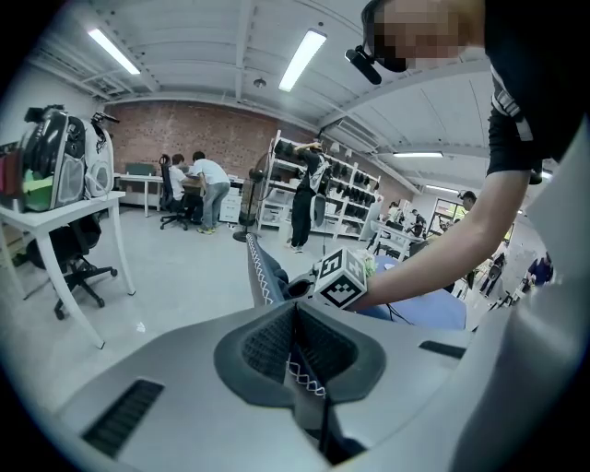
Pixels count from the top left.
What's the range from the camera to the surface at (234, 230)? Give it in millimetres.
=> Depth: 2523 mm.
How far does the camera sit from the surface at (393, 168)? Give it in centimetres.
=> Its depth is about 427.5 cm.
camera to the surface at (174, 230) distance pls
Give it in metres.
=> About 1.876 m.
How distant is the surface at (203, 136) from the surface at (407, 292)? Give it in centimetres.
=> Somewhere around 384.3 cm.
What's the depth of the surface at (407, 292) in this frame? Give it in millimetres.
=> It's about 189 mm away.
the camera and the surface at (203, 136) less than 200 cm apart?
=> no
